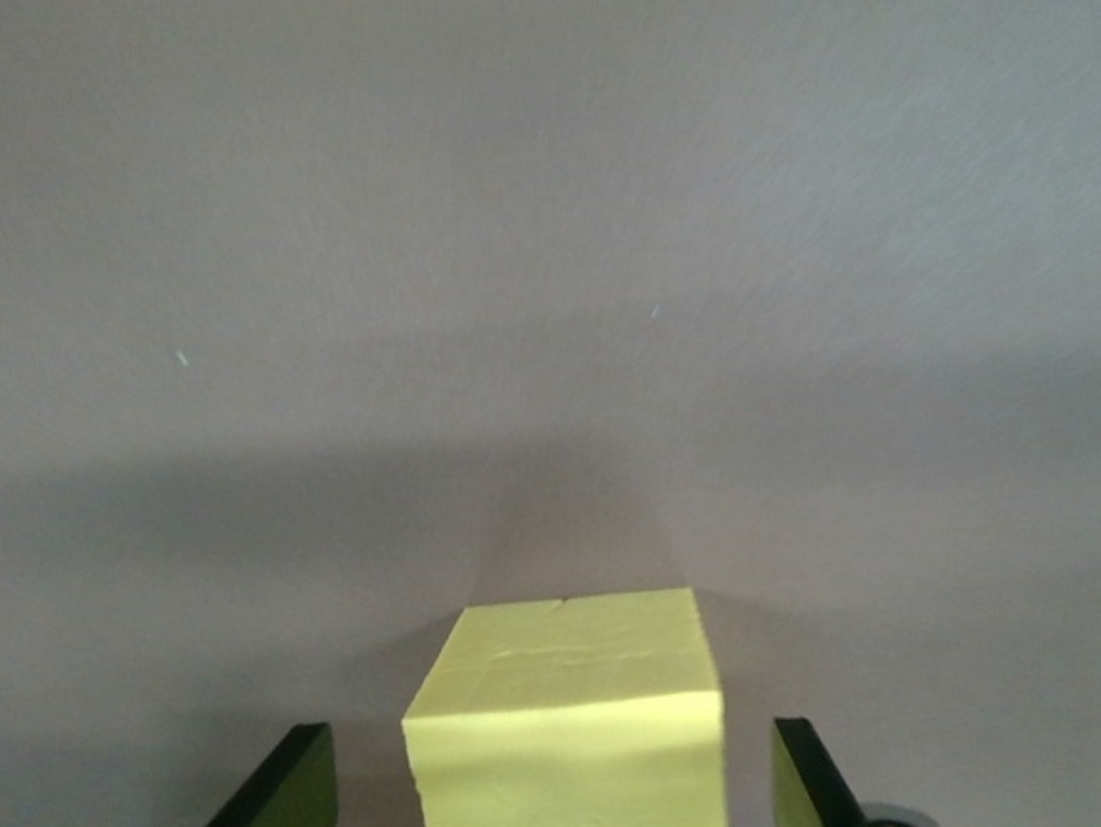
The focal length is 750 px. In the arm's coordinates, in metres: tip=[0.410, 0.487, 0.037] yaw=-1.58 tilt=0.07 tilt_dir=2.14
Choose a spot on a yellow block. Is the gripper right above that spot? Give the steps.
Yellow block: at (570, 779)
Spot straight below the gripper: (554, 733)
Offset right in the image ≈ 0.006 m
Offset up in the image ≈ 0.008 m (measured parallel to the ground, though from here the point appears below the landing spot)
Image right, in the arm's axes = (cos(yaw), sin(yaw)) = (cos(-1.58), sin(-1.58)) = (-0.009, -1.000)
Image up, in the arm's axes = (-sin(yaw), cos(yaw)) = (1.000, -0.009)
Move = offset right * image right + offset up * image up = 0.006 * (-0.009, -1.000) + 0.008 * (1.000, -0.009) = (0.008, -0.006) m
Target = tip + move = (0.410, 0.487) + (0.008, -0.006) = (0.418, 0.481) m
Length of the move = sqrt(0.008^2 + (-0.006)^2) = 0.010 m
Lined up (within 0.02 m)? 0.010 < 0.02, so yes
